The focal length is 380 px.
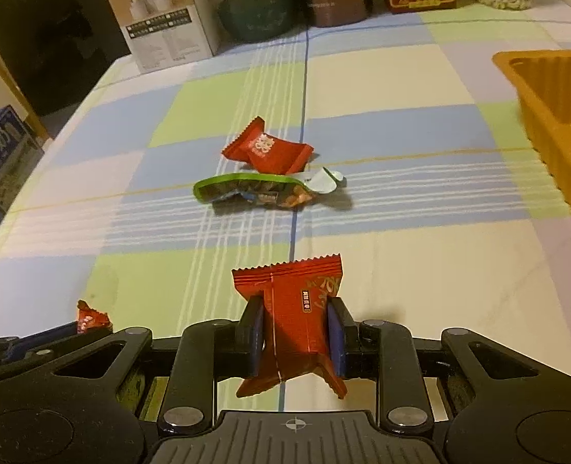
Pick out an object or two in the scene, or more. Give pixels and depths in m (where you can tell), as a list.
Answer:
- orange tray (552,101)
- larger red packet (294,321): 0.134 m

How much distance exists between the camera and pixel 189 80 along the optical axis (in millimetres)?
498

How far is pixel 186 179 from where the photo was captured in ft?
1.160

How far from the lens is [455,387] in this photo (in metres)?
0.072

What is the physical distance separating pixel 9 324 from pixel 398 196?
36.5cm

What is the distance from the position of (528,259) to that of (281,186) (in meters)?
0.182

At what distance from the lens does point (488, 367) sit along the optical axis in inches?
2.97

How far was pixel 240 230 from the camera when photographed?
296 millimetres

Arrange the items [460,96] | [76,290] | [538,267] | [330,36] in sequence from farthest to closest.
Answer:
[330,36]
[460,96]
[76,290]
[538,267]

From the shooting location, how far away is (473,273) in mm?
220

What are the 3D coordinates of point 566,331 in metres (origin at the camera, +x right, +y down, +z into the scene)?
(0.164, 0.061, 0.175)

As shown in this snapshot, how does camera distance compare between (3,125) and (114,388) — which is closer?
(114,388)

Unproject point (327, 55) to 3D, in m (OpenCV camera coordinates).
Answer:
(0.054, -0.224, 0.450)

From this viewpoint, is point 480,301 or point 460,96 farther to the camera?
point 460,96

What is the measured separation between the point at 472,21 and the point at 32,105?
102.0 centimetres

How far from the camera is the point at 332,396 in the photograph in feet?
0.648

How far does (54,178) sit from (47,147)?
593mm

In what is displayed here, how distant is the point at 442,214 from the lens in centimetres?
25.5
